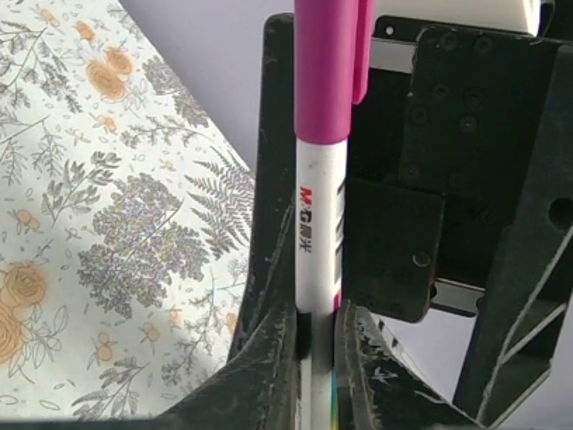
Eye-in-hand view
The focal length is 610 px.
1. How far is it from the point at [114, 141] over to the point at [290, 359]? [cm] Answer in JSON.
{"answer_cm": 46.3}
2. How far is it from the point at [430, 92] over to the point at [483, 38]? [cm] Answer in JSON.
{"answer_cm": 2.1}
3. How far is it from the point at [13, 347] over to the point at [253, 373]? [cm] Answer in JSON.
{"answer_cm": 31.4}
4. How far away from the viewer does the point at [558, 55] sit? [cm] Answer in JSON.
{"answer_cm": 15.3}
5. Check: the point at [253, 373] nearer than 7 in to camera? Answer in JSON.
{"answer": true}
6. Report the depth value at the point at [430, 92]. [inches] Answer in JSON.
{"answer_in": 7.0}
